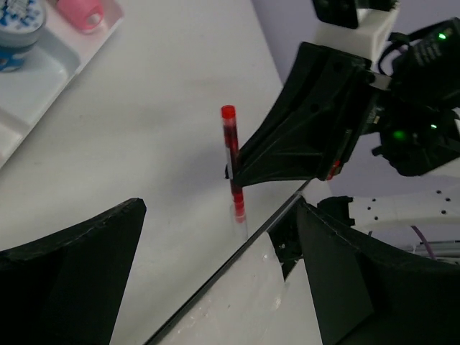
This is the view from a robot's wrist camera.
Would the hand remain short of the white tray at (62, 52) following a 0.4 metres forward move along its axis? No
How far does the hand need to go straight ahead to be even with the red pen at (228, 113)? 6.3 centimetres
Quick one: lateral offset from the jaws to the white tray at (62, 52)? Left 18.8 centimetres
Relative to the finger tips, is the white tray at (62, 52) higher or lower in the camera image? Higher
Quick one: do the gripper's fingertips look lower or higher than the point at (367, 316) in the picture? Higher
